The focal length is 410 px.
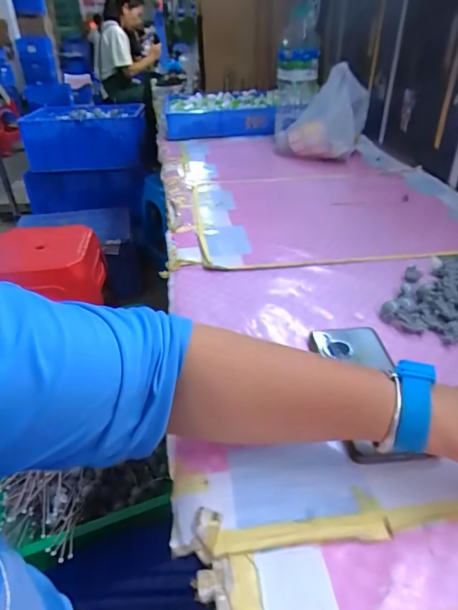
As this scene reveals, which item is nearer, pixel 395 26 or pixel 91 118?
pixel 395 26

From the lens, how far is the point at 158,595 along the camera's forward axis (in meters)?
0.634

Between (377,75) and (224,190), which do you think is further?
(377,75)

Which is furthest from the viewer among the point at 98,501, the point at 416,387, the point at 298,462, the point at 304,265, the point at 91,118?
the point at 91,118

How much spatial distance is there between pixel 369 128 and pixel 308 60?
0.992ft

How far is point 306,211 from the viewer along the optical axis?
79.3 centimetres

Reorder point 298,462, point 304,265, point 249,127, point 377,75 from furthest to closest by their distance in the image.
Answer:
point 249,127 > point 377,75 > point 304,265 > point 298,462

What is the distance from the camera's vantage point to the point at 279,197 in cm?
85.5

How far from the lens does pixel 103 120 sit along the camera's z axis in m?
1.790

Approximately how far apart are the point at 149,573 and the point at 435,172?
979 mm

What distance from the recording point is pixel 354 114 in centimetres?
101.2

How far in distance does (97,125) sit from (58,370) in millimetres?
1848

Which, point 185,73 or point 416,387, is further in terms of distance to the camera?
point 185,73

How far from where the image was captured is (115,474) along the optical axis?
0.700 meters

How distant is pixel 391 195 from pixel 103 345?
0.718 m

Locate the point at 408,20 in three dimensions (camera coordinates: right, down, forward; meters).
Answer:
(0.406, -0.644, 0.924)

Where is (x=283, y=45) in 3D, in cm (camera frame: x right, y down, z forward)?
(13.1, -62.6, 98.5)

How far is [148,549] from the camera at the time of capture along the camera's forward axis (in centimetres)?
67.5

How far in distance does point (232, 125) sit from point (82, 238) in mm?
584

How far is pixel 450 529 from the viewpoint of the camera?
297 millimetres

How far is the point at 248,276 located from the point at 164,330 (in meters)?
0.313

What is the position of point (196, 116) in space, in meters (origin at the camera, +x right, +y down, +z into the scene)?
(-0.096, -0.556, 1.204)

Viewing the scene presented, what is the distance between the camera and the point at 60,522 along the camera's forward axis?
644mm
